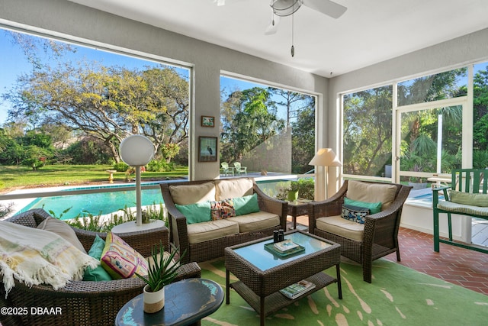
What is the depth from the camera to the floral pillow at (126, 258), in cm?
140.6
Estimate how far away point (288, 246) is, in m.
2.066
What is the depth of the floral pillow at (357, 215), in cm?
292.0
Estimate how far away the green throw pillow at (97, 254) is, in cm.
126.8
